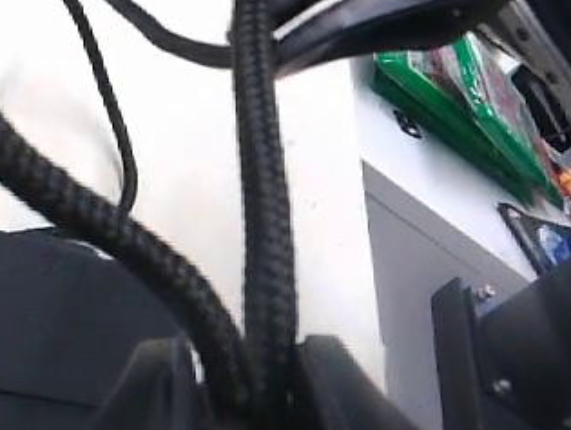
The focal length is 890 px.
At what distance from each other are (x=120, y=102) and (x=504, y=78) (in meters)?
0.80

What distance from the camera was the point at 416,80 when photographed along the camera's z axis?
1.07 metres

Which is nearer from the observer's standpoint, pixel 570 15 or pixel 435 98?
pixel 570 15

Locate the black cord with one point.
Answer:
[8,160]

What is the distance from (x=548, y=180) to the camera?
3.694ft

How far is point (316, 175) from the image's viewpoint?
23.14 inches

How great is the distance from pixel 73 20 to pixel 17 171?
0.42 meters

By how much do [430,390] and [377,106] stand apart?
0.56 metres

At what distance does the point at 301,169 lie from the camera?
0.58 metres

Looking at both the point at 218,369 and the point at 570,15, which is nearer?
the point at 218,369

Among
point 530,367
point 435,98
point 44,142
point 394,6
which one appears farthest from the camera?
point 435,98

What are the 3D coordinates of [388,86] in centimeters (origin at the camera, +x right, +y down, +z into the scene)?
(12.5, -15.6, 108.9)

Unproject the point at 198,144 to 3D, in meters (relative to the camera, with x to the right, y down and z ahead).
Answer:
(-0.050, -0.041, 0.512)

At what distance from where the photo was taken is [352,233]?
1.882ft

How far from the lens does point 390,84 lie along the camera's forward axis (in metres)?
1.09

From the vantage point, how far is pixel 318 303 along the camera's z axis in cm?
49.8

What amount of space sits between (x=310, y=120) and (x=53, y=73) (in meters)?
0.22

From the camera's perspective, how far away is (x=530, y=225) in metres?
1.11
